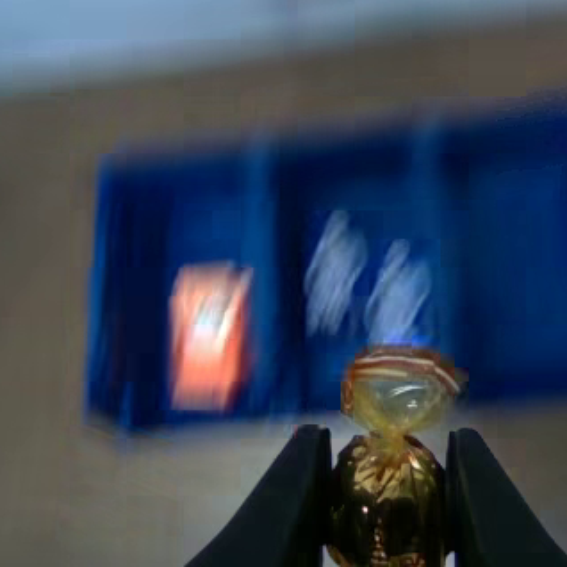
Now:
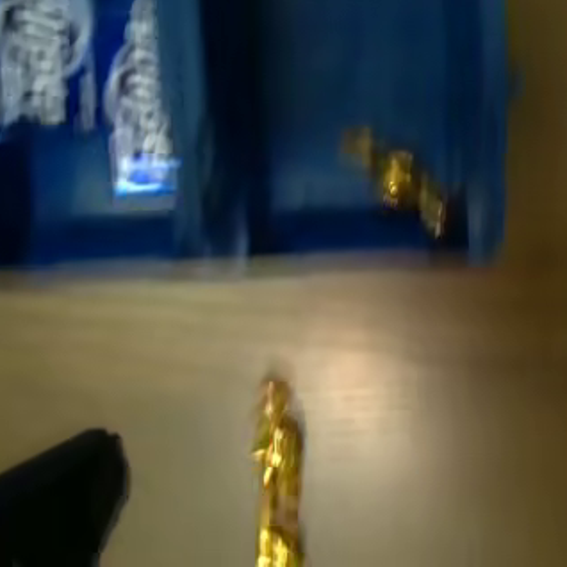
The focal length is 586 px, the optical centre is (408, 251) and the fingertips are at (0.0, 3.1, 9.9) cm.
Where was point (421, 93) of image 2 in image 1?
out of view
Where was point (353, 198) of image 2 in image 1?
[536, 359]
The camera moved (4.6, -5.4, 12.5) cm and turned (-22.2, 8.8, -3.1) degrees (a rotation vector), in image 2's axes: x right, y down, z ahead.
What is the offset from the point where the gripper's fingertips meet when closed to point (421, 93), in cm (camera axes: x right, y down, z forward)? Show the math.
Match in image 1: out of view, so can't triangulate
Estimated depth ~ 25.3 cm
Right of the camera = (x - centre x) * depth / focal length = (421 - 408) * 25.3 / 586 = 0.6 cm
Down from the camera = (y - centre y) * depth / focal length = (93 - 251) * 25.3 / 586 = -6.8 cm
From the fingertips = (right, down, depth) - fingertips = (0.6, -6.8, 25.3) - (0.0, 3.1, 9.9) = (0.6, -9.9, 15.4) cm
Between the fingers? no
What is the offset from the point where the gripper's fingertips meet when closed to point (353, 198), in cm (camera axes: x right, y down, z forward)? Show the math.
Match in image 1: (536, 359)
Lens distortion: small
Without the rotation = (536, 359) rotated by (22.2, -8.8, 3.1) degrees = (444, 133)
Parallax in x = 444 - 353 = 91 px
Pixels from centre = 444 - 408 = 36 px
Depth = (focal length * move right - pixels from centre * move ahead) / parallax = (586 * 4.6 - 36 * 12.5) / 91 = (2695.6 - 450) / 91 = 2245.6 / 91 = 24.7 cm
Right of the camera = (x - centre x) * depth / focal length = (353 - 408) * 24.7 / 586 = -2.3 cm
Down from the camera = (y - centre y) * depth / focal length = (198 - 251) * 24.7 / 586 = -2.2 cm
From the fingertips = (right, down, depth) - fingertips = (-2.3, -2.2, 24.7) - (0.0, 3.1, 9.9) = (-2.3, -5.3, 14.8) cm
Between the fingers? no
